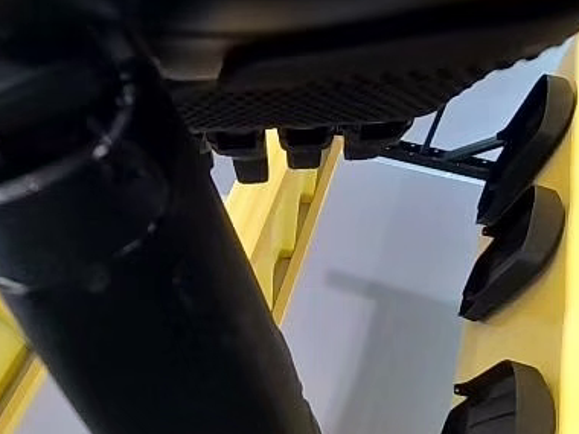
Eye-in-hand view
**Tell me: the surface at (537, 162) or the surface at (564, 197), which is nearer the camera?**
Looking at the surface at (537, 162) and the surface at (564, 197), what sits nearer the lens is the surface at (564, 197).

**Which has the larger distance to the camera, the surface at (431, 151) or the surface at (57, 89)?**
Between the surface at (431, 151) and the surface at (57, 89), the greater distance from the camera belongs to the surface at (431, 151).

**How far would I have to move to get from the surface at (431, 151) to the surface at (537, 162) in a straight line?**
In the real scene, the surface at (431, 151) and the surface at (537, 162) are separated by 29.9 cm, point to point.

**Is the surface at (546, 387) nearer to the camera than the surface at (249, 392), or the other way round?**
Comparing how far the surface at (249, 392) and the surface at (546, 387) are from the camera, the nearer is the surface at (249, 392).

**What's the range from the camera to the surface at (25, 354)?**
The distance from the camera to the surface at (25, 354) is 55.5 cm.

